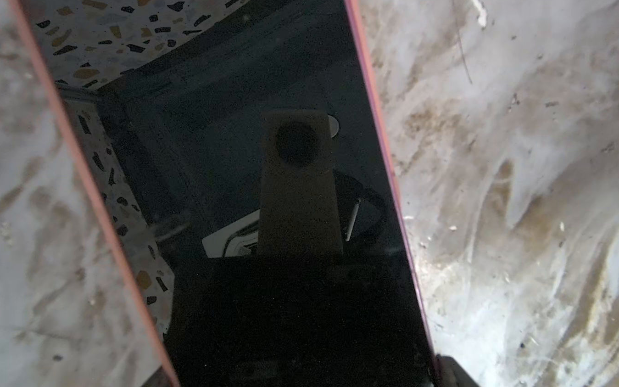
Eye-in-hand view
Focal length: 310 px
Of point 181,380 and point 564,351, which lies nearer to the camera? Point 181,380
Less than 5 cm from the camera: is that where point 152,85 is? No
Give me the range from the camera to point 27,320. 8.8 cm
